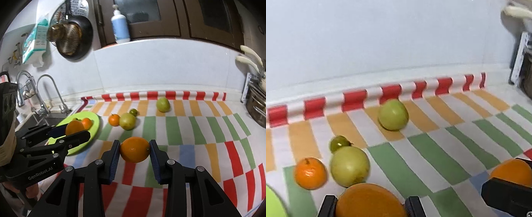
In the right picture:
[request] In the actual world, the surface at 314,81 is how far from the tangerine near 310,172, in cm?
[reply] Looks like 19.4 cm.
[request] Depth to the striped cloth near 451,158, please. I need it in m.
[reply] I'd estimate 0.347 m.
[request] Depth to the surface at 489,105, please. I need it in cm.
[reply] It's roughly 51.7 cm from the lens.
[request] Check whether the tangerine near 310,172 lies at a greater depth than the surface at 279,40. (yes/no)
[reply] No
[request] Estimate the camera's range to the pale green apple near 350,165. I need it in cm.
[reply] The pale green apple near 350,165 sits about 26.1 cm away.
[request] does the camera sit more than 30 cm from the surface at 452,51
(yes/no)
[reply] Yes
